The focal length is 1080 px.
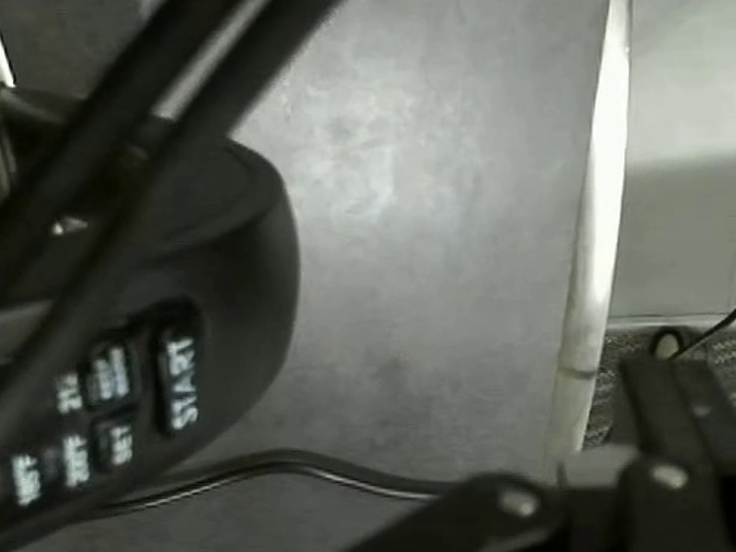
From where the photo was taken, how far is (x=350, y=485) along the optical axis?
429 millimetres

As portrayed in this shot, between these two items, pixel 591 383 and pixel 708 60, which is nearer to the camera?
pixel 591 383

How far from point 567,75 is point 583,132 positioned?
0.023 meters

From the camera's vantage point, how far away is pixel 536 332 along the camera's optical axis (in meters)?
0.422

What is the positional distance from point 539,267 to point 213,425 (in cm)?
24.6

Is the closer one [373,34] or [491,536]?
[491,536]

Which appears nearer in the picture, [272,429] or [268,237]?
[268,237]

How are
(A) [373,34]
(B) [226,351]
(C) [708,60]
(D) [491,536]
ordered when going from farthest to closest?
1. (C) [708,60]
2. (A) [373,34]
3. (B) [226,351]
4. (D) [491,536]

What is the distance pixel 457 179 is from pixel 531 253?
4.2 cm

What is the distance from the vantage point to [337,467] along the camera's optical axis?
1.409 feet

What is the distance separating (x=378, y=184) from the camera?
0.391 metres

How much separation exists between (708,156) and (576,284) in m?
1.058

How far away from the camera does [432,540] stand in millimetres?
112

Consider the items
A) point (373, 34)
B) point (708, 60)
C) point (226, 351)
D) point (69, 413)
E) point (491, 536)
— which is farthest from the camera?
point (708, 60)

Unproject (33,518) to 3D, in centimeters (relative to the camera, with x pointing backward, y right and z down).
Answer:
(-16.3, -4.9, 3.6)

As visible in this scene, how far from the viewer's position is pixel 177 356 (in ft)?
0.568

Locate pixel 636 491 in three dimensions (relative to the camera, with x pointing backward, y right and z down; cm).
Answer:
(-12.2, 3.1, 2.5)

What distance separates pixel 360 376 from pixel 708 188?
3.732ft

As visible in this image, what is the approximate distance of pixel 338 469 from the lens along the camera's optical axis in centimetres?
42.9

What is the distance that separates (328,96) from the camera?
1.233 feet

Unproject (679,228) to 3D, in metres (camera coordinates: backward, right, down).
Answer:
(-1.457, 0.430, -0.066)

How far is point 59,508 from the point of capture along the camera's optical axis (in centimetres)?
16.6

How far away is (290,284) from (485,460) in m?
0.249
